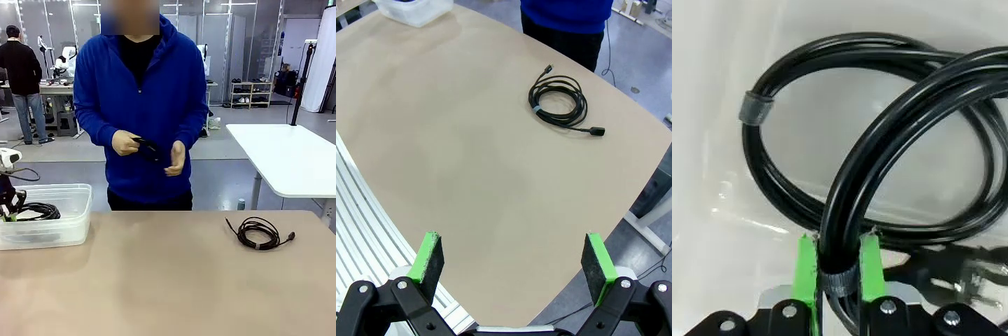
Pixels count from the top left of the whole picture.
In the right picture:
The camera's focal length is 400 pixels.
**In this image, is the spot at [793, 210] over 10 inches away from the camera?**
No

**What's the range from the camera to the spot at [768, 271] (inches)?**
9.7

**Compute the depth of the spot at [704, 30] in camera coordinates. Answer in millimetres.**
201

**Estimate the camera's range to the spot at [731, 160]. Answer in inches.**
8.6

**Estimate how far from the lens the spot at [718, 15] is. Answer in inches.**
7.6

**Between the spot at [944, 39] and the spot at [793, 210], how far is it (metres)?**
0.123

